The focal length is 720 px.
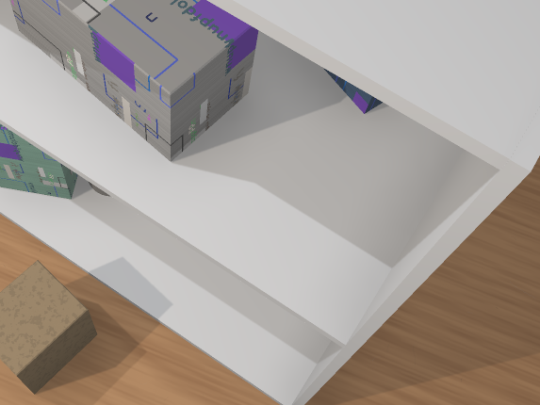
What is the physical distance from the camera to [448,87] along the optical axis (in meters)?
0.202

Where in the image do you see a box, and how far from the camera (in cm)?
(34, 326), 49.4 cm

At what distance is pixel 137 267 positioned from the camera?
589mm

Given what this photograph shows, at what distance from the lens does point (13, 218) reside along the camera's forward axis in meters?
0.594

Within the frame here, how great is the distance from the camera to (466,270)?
63.2cm

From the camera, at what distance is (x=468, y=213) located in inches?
8.78

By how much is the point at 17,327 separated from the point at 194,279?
0.153 m

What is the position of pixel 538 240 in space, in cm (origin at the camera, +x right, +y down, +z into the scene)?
(24.0, 3.4, 65.3)

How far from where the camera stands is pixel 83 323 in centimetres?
51.8

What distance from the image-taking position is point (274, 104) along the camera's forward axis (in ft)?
1.424

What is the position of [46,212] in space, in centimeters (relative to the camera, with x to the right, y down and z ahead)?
(-19.0, 0.8, 60.0)

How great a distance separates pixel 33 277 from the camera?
50.9 cm

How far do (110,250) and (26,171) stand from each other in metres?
0.093

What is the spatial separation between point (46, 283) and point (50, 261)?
8.5cm
